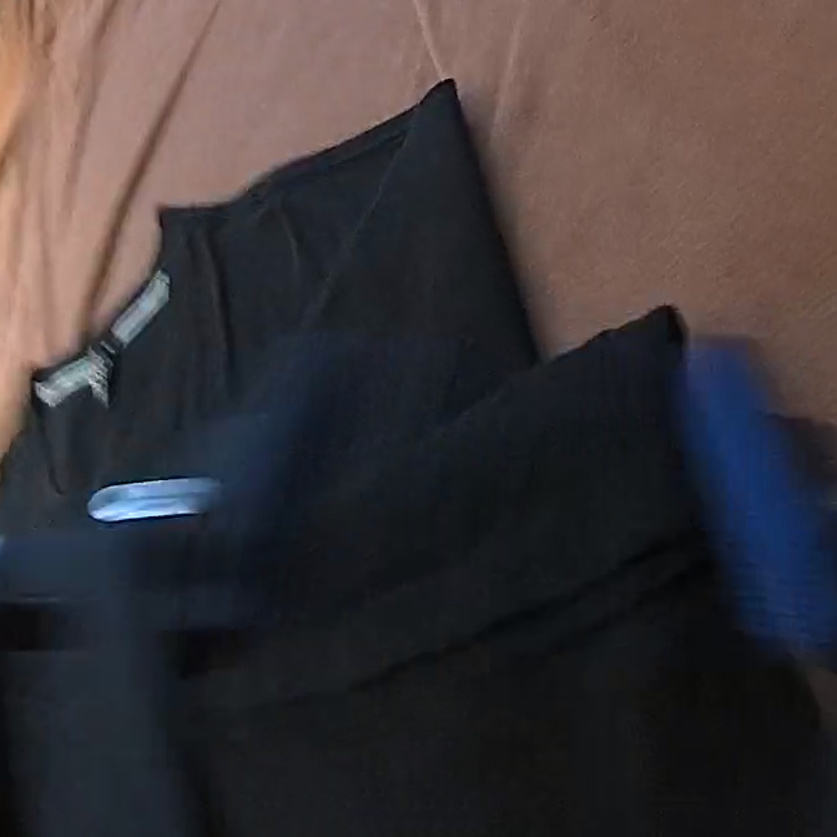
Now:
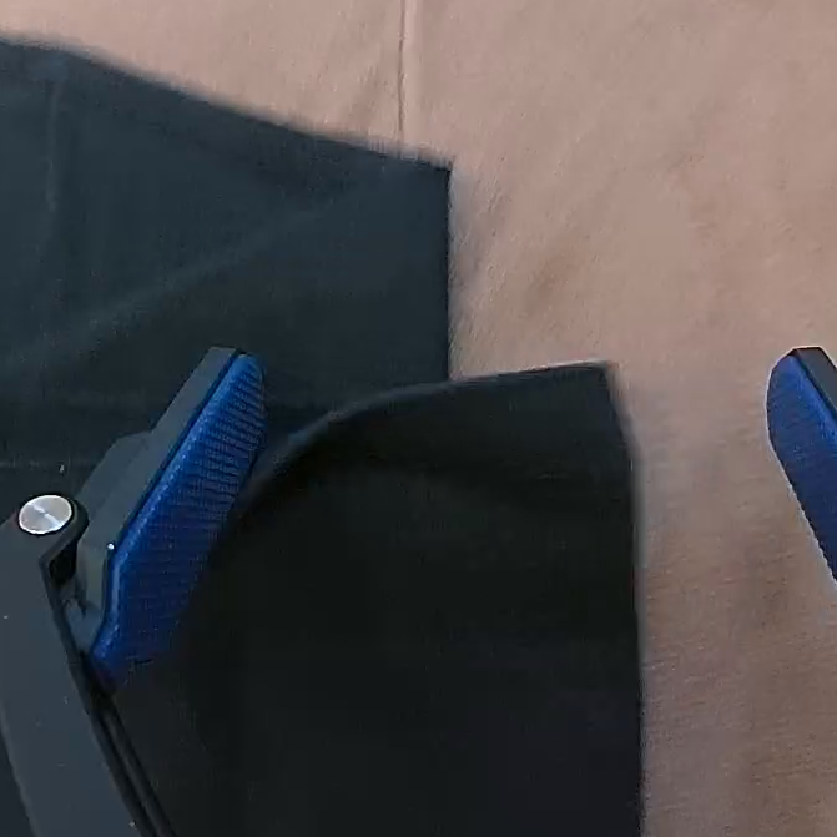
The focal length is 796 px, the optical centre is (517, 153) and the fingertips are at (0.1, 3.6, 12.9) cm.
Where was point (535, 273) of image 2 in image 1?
[521, 105]
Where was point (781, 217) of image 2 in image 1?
out of view
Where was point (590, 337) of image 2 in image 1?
[559, 115]
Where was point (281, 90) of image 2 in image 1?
[382, 111]
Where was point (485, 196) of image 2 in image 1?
[487, 89]
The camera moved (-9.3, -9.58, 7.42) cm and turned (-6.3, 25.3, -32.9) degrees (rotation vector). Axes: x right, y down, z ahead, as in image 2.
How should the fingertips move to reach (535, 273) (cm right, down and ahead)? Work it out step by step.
In image 1: (521, 105)
Lens distortion: small
Without the rotation = (521, 105) rotated by (6.3, -25.3, 32.9) degrees = (221, -84)
Parallax in y = -84 - 273 = -357 px
Pixels from centre = -84 - 153 = -237 px
Depth = (focal length · move down - pixels from centre · move ahead) / parallax = (796 · (-9.58) - (-237) · 7.42) / (-357) = (-7625.68 - (-1758.54)) / (-357) = -5867.14 / (-357) = 16.4 cm
Right of the camera = (x - centre x) · depth / focal length = (535 - 517) · 16.4 / 796 = 0.4 cm
Down from the camera = (y - centre y) · depth / focal length = (273 - 153) · 16.4 / 796 = 2.5 cm
Offset = (right, down, depth) - fingertips = (0.4, 2.5, 16.4) - (0.1, 3.6, 12.9) = (0.3, -1.1, 3.5) cm
Between the fingers? no
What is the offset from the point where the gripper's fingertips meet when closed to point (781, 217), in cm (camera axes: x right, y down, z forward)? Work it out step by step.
In image 1: out of view, so can't triangulate
Depth ≈ 17.6 cm
Right of the camera ≈ 6.1 cm
Down from the camera ≈ 1.5 cm
Offset = (right, down, depth) - fingertips = (6.1, 1.5, 17.6) - (0.1, 3.6, 12.9) = (6.0, -2.1, 4.7) cm
Between the fingers? no
